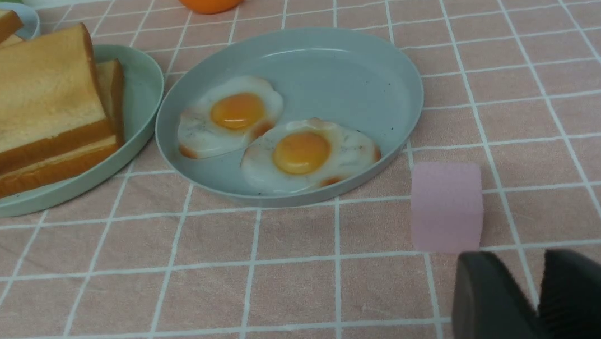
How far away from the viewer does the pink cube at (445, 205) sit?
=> Roughly 10.0 in.
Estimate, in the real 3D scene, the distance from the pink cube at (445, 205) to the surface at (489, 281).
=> approx 6.5 in
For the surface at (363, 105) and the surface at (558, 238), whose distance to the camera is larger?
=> I think the surface at (363, 105).
